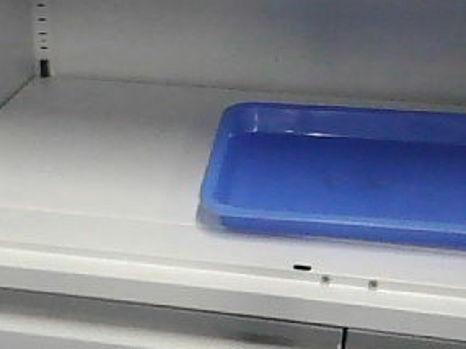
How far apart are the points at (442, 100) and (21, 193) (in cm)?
55.8
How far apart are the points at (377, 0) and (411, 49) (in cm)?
7.7
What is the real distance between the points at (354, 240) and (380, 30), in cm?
39.2
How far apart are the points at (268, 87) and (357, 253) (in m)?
0.414
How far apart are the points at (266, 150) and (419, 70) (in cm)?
26.8
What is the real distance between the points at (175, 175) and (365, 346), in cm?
27.5
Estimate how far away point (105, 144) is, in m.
0.919
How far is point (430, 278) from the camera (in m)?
0.682
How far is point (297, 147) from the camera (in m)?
0.912
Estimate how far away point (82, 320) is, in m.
0.749
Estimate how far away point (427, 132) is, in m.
0.917
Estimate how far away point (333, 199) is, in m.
0.800
